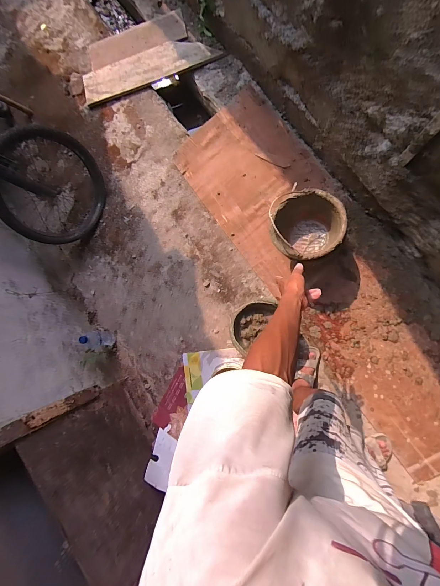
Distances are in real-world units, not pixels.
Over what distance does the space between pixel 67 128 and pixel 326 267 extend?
1.420m

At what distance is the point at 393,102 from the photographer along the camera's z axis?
0.706 m

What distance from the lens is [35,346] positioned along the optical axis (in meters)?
1.023

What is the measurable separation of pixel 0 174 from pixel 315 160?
121.8 cm

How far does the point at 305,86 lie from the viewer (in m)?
0.963

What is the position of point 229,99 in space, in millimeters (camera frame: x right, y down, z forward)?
(42, -858, 1217)

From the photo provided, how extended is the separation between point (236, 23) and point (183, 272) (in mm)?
986

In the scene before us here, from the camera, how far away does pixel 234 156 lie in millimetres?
1205

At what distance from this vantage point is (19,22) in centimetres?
136.4

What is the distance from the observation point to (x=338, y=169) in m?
1.102

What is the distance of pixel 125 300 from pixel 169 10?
4.489 ft

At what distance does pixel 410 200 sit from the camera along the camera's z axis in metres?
0.842

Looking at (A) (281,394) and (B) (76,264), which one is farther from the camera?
(B) (76,264)

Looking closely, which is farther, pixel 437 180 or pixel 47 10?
pixel 47 10

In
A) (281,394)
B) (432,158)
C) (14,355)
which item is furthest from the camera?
(14,355)

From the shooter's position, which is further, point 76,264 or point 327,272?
point 76,264

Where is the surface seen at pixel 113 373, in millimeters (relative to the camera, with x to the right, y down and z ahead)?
(-499, 376, 1285)

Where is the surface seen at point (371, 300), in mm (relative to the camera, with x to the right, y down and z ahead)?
(601, 29, 1089)

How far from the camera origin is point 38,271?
4.123 ft

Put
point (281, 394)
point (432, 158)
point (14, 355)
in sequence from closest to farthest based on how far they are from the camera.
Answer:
point (281, 394) → point (432, 158) → point (14, 355)

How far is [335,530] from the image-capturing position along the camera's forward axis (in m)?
0.221

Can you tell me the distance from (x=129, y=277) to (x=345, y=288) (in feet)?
3.201

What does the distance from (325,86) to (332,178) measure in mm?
342
